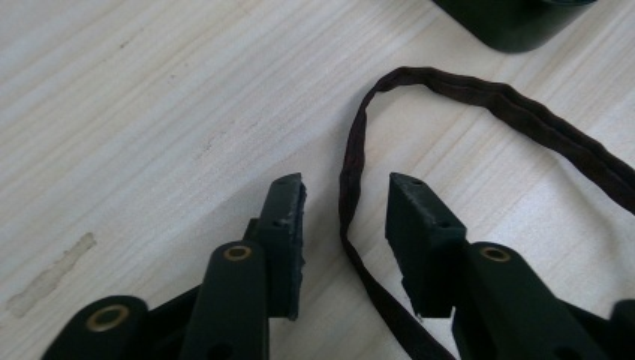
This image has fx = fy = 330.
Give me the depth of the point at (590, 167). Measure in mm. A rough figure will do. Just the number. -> 121
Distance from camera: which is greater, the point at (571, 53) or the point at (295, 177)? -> point at (571, 53)
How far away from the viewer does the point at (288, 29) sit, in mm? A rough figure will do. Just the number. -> 135
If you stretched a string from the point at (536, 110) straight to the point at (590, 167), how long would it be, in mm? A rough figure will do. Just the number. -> 29
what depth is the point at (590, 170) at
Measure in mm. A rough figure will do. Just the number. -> 121
